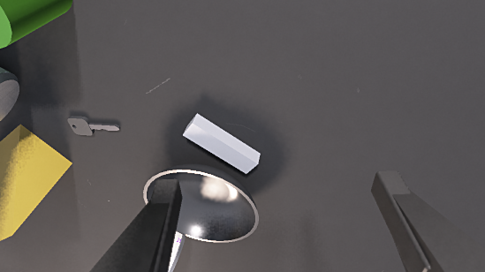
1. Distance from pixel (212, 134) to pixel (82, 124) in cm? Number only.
12.4
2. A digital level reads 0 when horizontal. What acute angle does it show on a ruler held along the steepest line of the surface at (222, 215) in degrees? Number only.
36
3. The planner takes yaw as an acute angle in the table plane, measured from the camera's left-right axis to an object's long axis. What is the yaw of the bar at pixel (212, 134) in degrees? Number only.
34
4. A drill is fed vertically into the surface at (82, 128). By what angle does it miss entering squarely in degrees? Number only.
0
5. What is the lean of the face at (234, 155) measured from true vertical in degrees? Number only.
89
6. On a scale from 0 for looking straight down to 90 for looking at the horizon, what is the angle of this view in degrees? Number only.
44
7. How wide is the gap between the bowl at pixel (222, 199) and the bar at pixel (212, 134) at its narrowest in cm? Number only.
0.9
